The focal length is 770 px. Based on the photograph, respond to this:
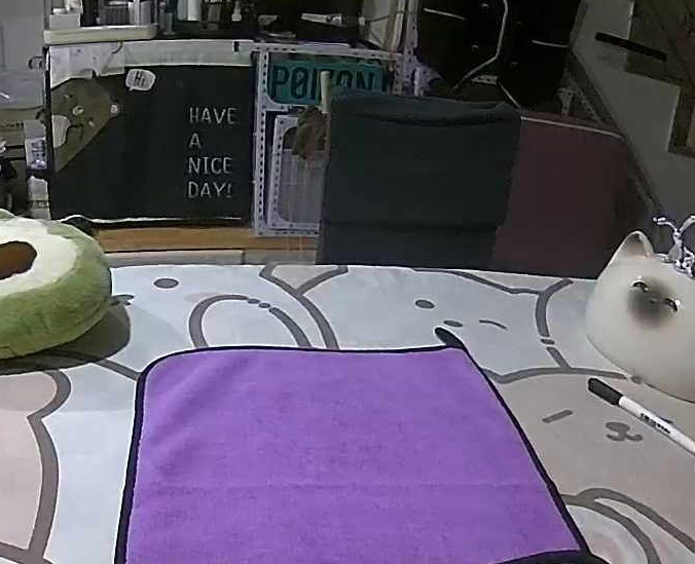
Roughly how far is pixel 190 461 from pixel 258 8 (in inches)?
86.00

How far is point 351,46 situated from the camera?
7.387 feet

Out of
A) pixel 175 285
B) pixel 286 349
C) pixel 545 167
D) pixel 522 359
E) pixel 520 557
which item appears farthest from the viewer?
pixel 545 167

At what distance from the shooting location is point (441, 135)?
56.58 inches

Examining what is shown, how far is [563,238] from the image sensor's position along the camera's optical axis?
2.23 metres

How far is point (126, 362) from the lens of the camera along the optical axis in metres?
0.61

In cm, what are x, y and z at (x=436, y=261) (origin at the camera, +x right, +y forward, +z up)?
(17.8, 155.1, 4.5)

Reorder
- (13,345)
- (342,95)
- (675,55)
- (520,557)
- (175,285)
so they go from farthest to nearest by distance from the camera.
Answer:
(675,55) > (342,95) > (175,285) > (13,345) > (520,557)

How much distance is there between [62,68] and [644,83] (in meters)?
1.77

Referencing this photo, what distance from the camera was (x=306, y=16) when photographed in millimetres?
2452

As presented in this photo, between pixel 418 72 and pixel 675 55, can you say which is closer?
pixel 418 72

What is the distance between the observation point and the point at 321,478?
0.49 meters

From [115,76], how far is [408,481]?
6.365ft

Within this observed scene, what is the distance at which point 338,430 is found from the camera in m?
0.54

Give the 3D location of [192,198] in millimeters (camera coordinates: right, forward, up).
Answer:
(-460, 2322, 266)

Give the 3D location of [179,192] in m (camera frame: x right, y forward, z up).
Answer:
(-0.498, 2.309, 0.286)

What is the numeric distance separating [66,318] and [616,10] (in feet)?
7.07

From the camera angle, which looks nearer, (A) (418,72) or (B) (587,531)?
(B) (587,531)

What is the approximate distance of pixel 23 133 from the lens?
7.699 ft

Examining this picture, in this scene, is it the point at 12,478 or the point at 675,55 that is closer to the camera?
the point at 12,478

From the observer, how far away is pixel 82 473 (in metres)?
0.48

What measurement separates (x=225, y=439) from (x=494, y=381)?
0.821 ft

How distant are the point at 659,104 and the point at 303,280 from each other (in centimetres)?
201.7
